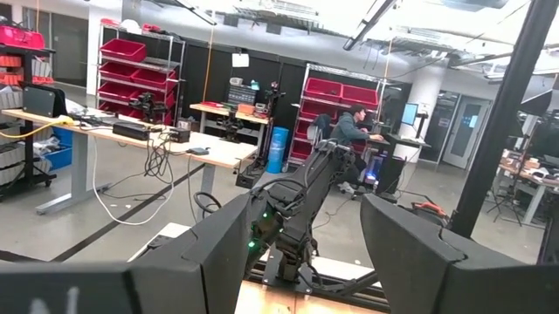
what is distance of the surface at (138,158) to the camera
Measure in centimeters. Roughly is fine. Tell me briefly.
Seen from the camera, the surface at (138,158) lies at a depth of 394 cm.
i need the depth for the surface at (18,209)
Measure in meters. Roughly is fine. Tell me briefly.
Looking through the camera, the surface at (18,209) is about 2.31 m away.
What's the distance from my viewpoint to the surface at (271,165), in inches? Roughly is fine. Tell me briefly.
Measured from the camera, the surface at (271,165) is 174 in away.
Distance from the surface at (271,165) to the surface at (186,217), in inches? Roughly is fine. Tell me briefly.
As the crow flies, the surface at (186,217) to the surface at (271,165) is 76 in.
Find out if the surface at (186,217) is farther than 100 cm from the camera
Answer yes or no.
yes
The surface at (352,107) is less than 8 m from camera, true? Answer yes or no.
yes
